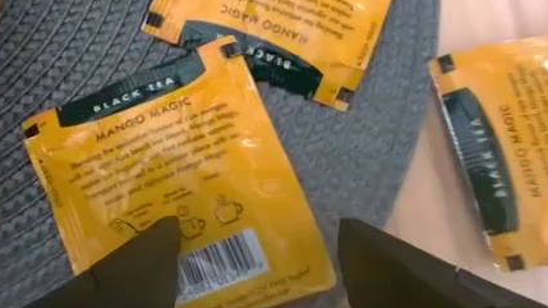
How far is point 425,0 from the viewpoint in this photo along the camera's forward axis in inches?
5.51

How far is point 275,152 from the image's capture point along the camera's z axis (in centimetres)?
11.3

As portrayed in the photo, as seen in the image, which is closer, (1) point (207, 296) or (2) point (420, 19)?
(1) point (207, 296)

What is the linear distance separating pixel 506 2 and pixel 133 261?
0.145m

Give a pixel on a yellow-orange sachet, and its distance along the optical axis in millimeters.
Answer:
[163,200], 108 millimeters

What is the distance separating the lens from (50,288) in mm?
102

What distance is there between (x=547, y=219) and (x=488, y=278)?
2.3 centimetres

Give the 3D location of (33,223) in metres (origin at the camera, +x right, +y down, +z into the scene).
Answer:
(-0.065, 0.019, 0.104)

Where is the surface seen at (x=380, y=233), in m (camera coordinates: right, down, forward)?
(0.024, 0.018, 0.098)

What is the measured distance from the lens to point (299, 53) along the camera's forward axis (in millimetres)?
123

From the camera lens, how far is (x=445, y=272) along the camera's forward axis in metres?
0.078

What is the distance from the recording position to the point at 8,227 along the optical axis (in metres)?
0.103

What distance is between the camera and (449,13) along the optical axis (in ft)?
0.471

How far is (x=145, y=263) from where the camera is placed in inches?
2.88

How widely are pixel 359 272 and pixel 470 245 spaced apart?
0.050 m

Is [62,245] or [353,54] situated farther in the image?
[353,54]

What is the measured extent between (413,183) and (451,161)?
1.5cm
